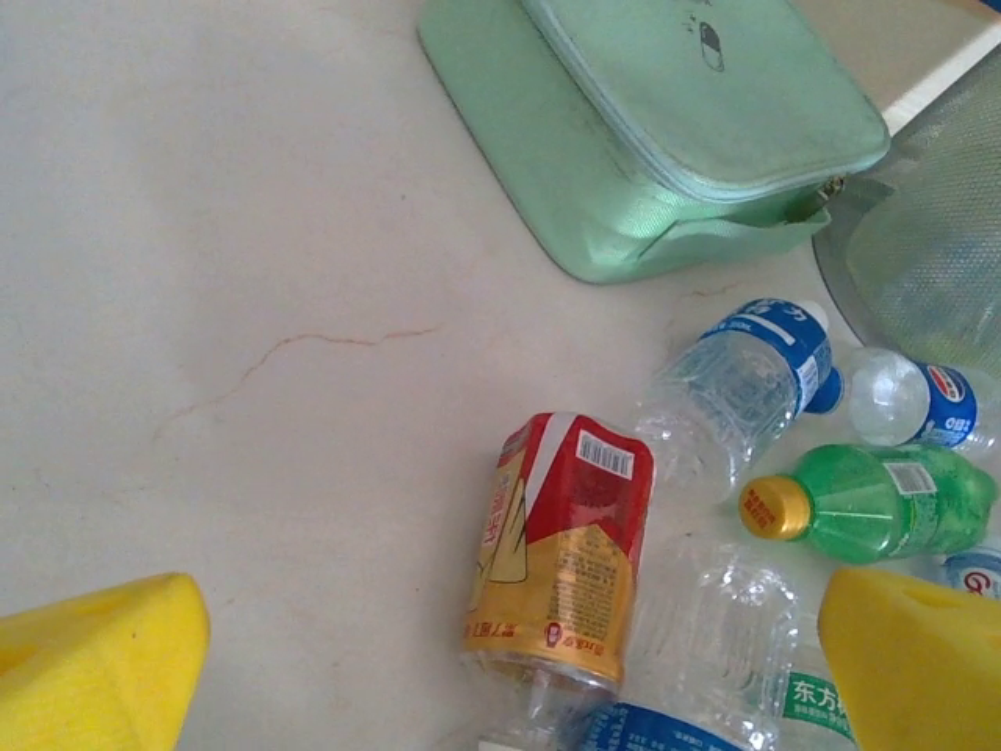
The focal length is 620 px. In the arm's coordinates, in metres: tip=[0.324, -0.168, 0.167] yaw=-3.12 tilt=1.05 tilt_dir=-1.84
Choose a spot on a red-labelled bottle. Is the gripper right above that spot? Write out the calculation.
Red-labelled bottle: at (563, 548)
Spot straight below the gripper: (316, 675)
Gap right in the image ≈ 0.067 m
Gap up in the image ≈ 0.038 m
Image right, in the arm's axes = (cos(yaw), sin(yaw)) = (cos(-3.12), sin(-3.12)) = (-1.000, -0.022)
Image up, in the arm's axes = (-sin(yaw), cos(yaw)) = (0.022, -1.000)
Move = gap right × image right + gap up × image up = 0.067 × (-1.000, -0.022) + 0.038 × (0.022, -1.000) = (-0.066, -0.039) m
Goal = tip + move = (0.324, -0.168) + (-0.066, -0.039) = (0.258, -0.207) m
Length of the move = √((-0.066)² + (-0.039)²) = 0.077 m
Lined up (within 0.02 m)? 0.077 ≥ 0.02, so no
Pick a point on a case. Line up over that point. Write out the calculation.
Case: at (688, 127)
Spot straight below the gripper: (316, 675)
Gap right in the image ≈ 0.128 m
Gap up in the image ≈ 0.242 m
Image right, in the arm's axes = (cos(yaw), sin(yaw)) = (cos(-3.12), sin(-3.12)) = (-1.000, -0.022)
Image up, in the arm's axes = (-sin(yaw), cos(yaw)) = (0.022, -1.000)
Move = gap right × image right + gap up × image up = 0.128 × (-1.000, -0.022) + 0.242 × (0.022, -1.000) = (-0.123, -0.245) m
Goal = tip + move = (0.324, -0.168) + (-0.123, -0.245) = (0.201, -0.413) m
Length of the move = √((-0.123)² + (-0.245)²) = 0.274 m
Lined up to begin with (within 0.02 m)? 0.274 ≥ 0.02, so no
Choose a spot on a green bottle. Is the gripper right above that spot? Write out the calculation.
Green bottle: at (876, 501)
Spot straight below the gripper: (316, 675)
Gap right in the image ≈ 0.241 m
Gap up in the image ≈ 0.078 m
Image right, in the arm's axes = (cos(yaw), sin(yaw)) = (cos(-3.12), sin(-3.12)) = (-1.000, -0.022)
Image up, in the arm's axes = (-sin(yaw), cos(yaw)) = (0.022, -1.000)
Move = gap right × image right + gap up × image up = 0.241 × (-1.000, -0.022) + 0.078 × (0.022, -1.000) = (-0.239, -0.083) m
Goal = tip + move = (0.324, -0.168) + (-0.239, -0.083) = (0.085, -0.251) m
Length of the move = √((-0.239)² + (-0.083)²) = 0.253 m
Lined up (within 0.02 m)? 0.253 ≥ 0.02, so no
